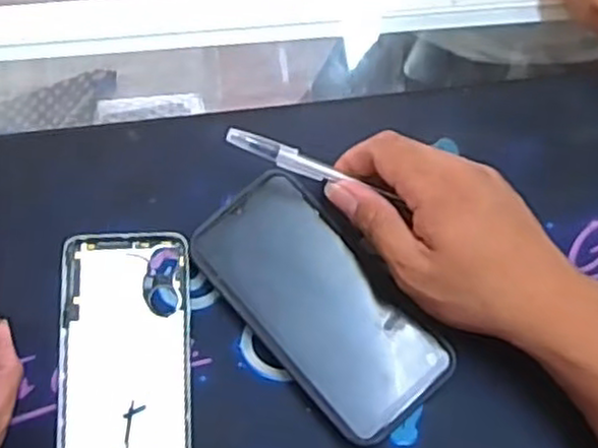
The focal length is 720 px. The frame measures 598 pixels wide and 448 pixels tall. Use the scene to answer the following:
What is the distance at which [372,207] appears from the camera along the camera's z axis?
16.09 inches

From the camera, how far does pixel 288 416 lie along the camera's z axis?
419 mm

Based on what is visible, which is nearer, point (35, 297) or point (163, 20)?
point (35, 297)

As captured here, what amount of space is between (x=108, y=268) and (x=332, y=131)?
0.541ft

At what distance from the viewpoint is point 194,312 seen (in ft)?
1.402

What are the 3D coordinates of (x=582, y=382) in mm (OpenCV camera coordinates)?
(141, 80, 381)

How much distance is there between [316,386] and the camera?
0.417 meters

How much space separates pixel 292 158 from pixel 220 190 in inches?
2.33

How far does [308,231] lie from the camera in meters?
0.440

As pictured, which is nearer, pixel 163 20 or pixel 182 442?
pixel 182 442

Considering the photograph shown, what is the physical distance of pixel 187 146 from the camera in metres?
0.457

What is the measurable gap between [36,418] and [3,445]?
0.022 metres

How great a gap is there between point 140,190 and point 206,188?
4.2 cm

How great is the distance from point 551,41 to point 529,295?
44.7cm

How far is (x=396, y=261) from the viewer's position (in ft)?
1.301

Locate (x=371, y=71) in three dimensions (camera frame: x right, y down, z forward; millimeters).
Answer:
(69, -149, 715)

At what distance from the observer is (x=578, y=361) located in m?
0.378

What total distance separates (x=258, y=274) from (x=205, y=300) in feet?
0.116

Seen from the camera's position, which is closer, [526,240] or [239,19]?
[526,240]

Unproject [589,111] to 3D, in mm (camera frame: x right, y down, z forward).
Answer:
(187, -74, 491)

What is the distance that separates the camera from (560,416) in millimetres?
427
